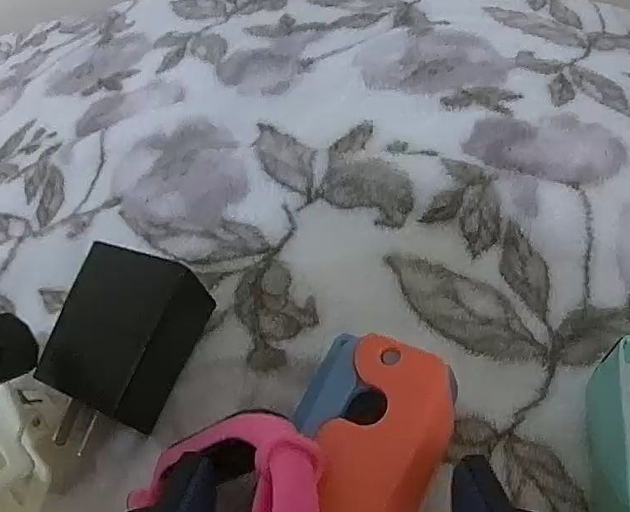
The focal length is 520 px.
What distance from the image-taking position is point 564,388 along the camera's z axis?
13.9 centimetres

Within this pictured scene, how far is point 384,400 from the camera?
0.419 feet

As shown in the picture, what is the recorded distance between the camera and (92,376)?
0.14m

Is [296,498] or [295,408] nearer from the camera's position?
[296,498]

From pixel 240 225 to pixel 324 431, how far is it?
0.307ft

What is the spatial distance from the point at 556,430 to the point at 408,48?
7.73 inches

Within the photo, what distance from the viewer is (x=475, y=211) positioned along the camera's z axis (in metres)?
0.18

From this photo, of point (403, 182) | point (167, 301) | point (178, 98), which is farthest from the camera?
point (178, 98)

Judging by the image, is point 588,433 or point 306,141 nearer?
point 588,433

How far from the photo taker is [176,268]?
0.491 feet

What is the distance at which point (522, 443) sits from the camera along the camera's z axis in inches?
5.19

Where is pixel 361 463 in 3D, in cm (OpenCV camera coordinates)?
(1.1, 5.0, 11.7)

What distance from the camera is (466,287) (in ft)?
0.54

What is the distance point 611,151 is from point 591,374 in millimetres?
103

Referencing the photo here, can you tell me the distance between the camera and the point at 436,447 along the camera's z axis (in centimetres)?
12.1

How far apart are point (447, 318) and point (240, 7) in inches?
9.90

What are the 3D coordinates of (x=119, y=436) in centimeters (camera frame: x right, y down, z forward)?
(-6.5, 5.7, 15.2)

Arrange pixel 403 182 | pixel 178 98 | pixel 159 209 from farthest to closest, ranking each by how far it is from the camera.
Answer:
pixel 178 98 > pixel 159 209 > pixel 403 182

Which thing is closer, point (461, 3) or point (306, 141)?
point (306, 141)

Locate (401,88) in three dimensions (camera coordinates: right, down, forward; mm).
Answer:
(39, -78, 228)

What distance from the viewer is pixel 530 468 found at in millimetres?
127

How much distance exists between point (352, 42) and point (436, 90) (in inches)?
2.44

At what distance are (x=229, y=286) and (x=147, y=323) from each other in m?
0.04
